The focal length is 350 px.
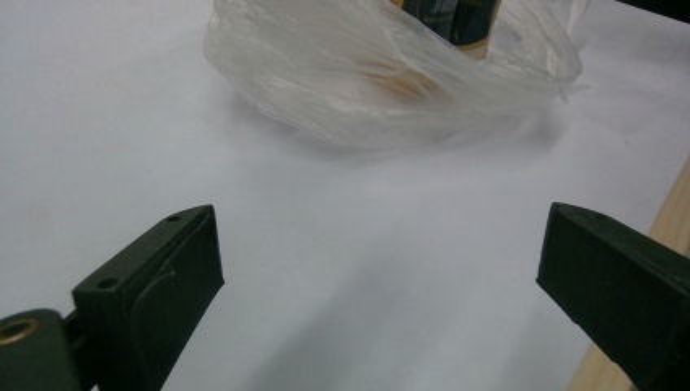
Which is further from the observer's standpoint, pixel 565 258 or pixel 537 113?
pixel 537 113

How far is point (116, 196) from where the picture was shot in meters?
0.187

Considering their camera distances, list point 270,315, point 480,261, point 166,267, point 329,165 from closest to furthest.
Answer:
point 166,267 < point 270,315 < point 480,261 < point 329,165

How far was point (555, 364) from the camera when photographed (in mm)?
155

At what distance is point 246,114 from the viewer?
241 millimetres

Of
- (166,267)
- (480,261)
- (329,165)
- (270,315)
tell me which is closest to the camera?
(166,267)

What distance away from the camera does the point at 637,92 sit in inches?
12.36

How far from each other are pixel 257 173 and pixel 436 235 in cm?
10.8

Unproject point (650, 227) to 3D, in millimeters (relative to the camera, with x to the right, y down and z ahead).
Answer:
(184, 19, 211)

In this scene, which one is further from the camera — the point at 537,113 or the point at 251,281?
the point at 537,113

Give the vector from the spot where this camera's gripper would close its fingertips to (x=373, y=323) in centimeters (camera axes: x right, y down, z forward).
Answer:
(0.3, 4.9, 4.3)

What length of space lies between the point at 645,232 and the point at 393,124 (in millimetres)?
165

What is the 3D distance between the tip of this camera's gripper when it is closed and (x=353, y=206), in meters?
0.086

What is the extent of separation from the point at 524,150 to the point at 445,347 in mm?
157

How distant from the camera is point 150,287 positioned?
0.065 meters

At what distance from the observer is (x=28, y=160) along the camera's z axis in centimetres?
19.6

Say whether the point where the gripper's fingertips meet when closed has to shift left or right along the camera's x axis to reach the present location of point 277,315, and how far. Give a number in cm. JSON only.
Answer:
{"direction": "left", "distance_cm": 3.9}

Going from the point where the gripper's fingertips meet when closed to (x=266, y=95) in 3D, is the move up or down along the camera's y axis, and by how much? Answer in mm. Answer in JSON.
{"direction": "up", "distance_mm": 73}

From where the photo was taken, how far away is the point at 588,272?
79mm

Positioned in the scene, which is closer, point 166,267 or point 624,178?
point 166,267

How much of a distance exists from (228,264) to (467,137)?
17.9 centimetres

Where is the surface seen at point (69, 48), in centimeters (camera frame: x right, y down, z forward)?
(-21.4, -11.4, 27.1)

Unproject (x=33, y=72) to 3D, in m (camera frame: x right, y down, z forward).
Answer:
(-0.219, -0.087, 0.247)

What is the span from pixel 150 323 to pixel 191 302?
1.5 centimetres

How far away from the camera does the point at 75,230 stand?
6.73 inches

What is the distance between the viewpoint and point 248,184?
7.92 inches

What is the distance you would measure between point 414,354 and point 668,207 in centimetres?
20.6
